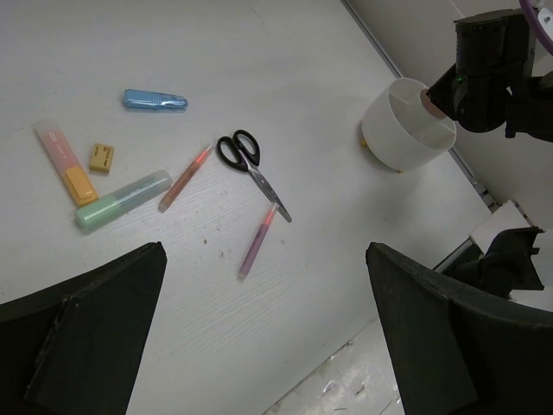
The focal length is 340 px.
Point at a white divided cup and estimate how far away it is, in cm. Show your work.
Location: (403, 134)
Endpoints: (380, 94), (430, 159)
Apparent span = sqrt((430 - 380)**2 + (159 - 94)**2) = 82 px
Actual span ~ 13.8 cm
Distance from the camera = focal length * actual span / apparent span = 340 * 13.8 / 82 = 57.2 cm
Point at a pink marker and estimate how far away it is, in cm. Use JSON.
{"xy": [251, 257], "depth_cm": 43.7}
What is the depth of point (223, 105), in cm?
52.2
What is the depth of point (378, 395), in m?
0.44
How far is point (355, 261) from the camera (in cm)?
50.9
